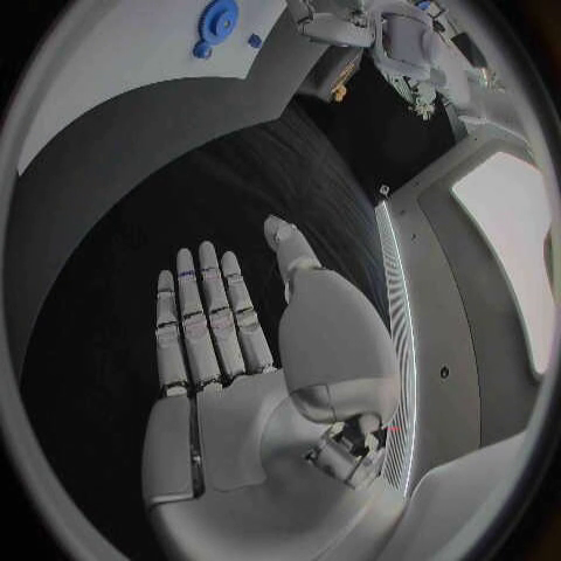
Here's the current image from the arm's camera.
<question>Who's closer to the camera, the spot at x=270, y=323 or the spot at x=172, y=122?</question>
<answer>The spot at x=172, y=122</answer>
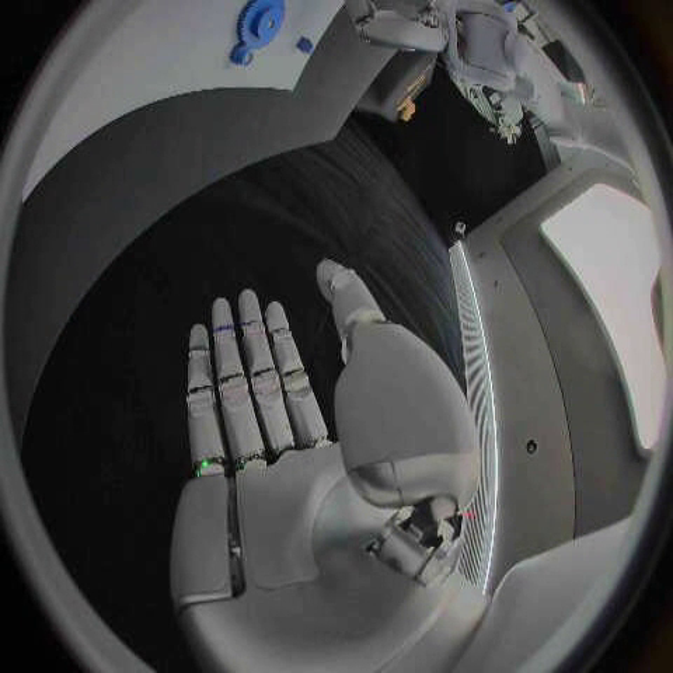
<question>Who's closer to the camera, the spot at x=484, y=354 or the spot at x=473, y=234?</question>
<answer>The spot at x=484, y=354</answer>
